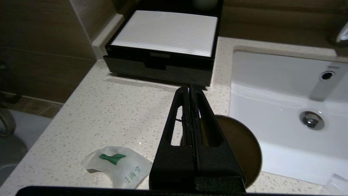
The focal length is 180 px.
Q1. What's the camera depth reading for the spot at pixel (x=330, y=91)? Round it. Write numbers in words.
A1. forty-four centimetres

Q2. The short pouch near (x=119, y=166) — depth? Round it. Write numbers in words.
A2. twenty-five centimetres

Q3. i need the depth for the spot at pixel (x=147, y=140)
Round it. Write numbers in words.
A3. thirty centimetres

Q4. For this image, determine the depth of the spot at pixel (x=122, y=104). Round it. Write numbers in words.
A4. thirty-four centimetres

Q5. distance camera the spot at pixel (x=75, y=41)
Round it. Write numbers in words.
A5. thirty-nine centimetres

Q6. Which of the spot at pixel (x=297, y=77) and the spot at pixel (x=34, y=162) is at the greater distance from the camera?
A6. the spot at pixel (x=297, y=77)

